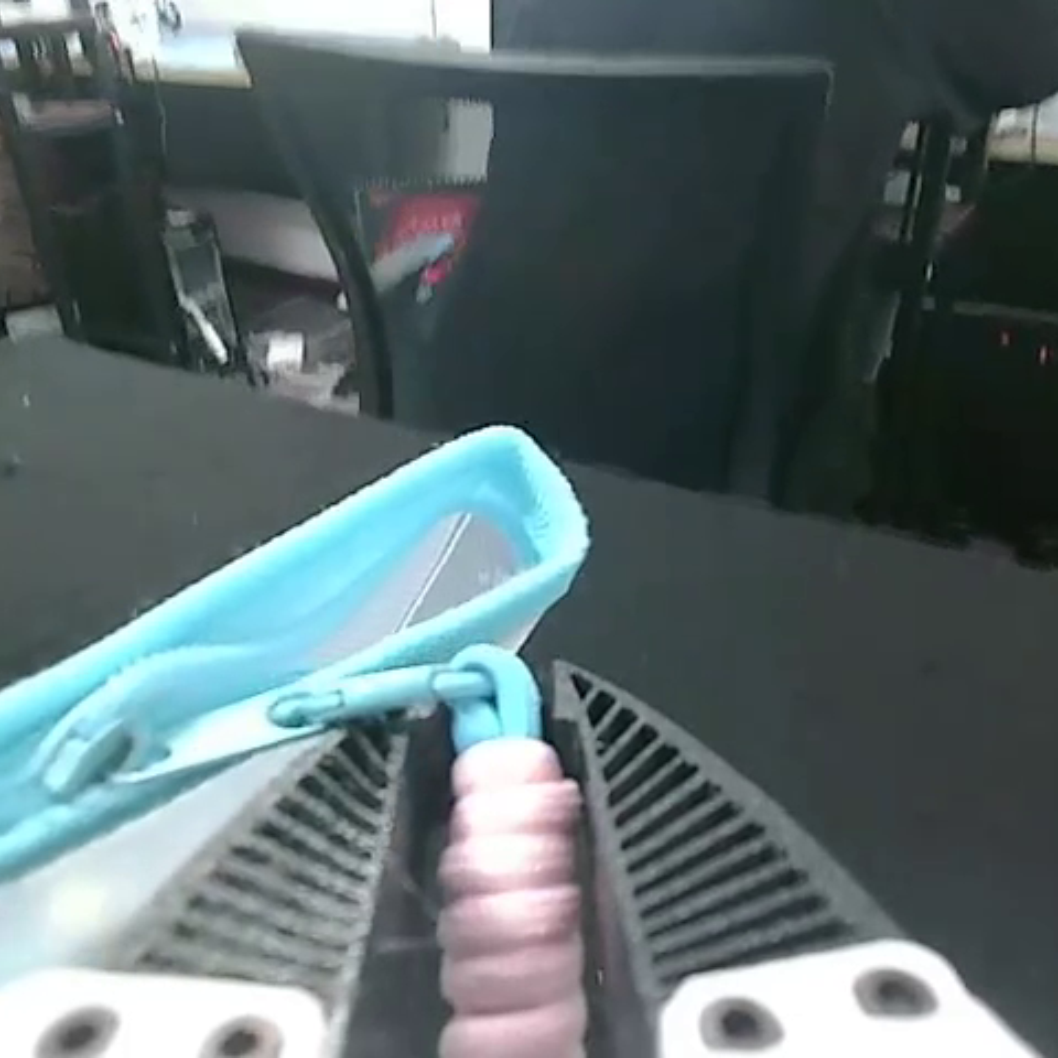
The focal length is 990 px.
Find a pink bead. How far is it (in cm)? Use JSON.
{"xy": [508, 882], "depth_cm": 11.1}
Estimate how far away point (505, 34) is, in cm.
73.0
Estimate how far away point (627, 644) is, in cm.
37.6
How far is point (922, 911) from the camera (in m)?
0.284
